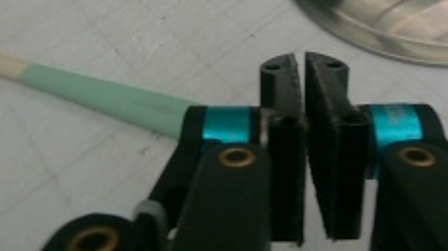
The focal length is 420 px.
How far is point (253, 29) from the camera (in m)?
0.184
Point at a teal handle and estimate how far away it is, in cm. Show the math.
Position in the image: (149, 109)
Edges: (100, 111), (110, 82)
Size in pixels = sqrt((110 - 100)^2 + (111 - 82)^2) = 31 px
True size: about 1.2 cm
Depth = focal length * true size / size in pixels = 420 * 1.2 / 31 = 16.3 cm
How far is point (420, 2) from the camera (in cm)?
17.7
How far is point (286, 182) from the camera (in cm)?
7.3
